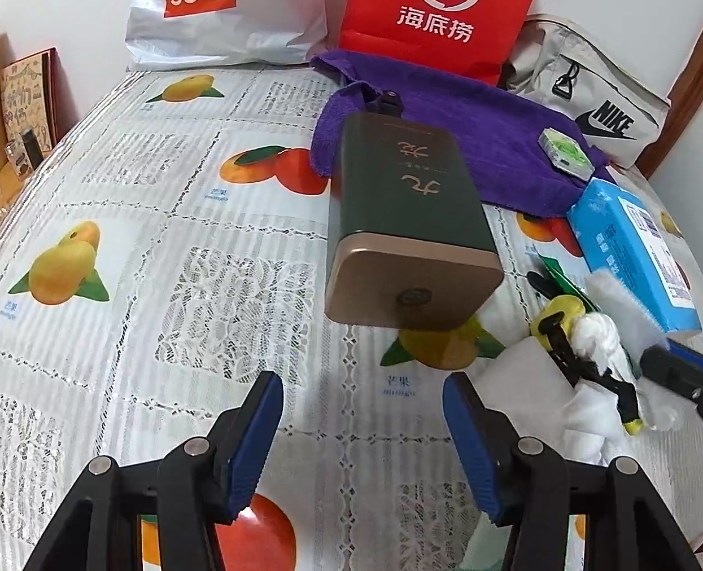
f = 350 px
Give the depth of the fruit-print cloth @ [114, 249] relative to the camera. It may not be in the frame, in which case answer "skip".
About 7.1 in

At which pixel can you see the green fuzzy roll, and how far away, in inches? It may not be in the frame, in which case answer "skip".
skip

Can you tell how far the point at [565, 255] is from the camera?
About 10.4 in

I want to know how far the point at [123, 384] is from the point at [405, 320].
About 6.0 in

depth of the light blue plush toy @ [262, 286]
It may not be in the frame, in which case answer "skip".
skip

